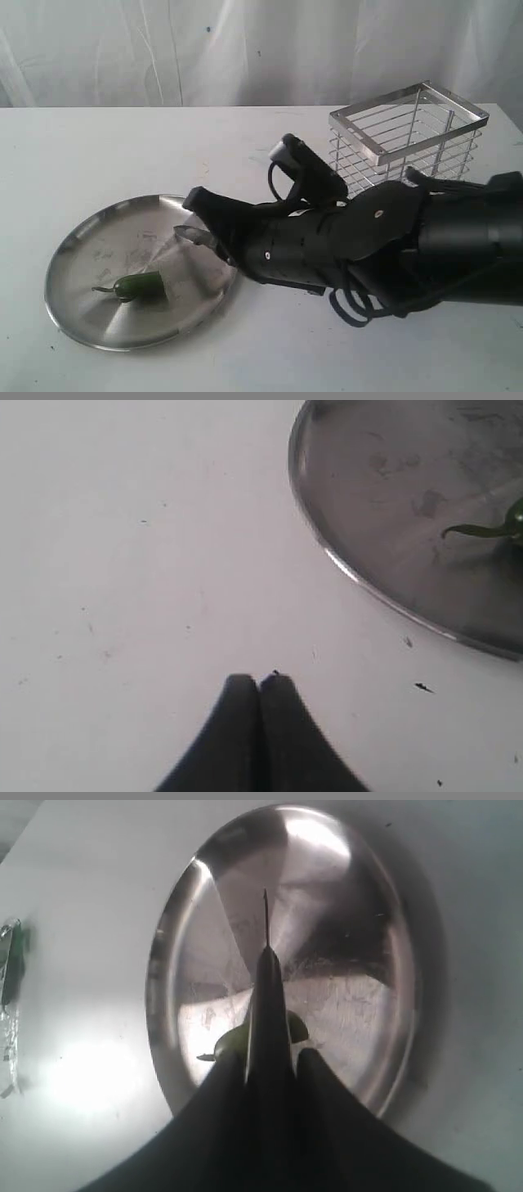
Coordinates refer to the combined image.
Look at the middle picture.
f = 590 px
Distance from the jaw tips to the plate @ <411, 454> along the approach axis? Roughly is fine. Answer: 9 inches
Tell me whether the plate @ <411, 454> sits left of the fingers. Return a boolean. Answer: false
